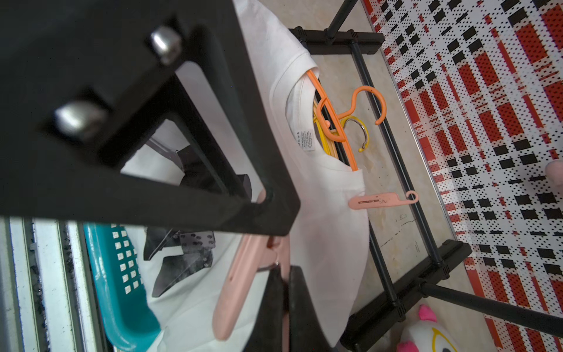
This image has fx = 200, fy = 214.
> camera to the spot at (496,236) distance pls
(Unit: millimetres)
487 mm
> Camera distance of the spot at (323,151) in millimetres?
278 mm
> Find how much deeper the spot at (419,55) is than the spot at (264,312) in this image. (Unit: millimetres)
485 mm
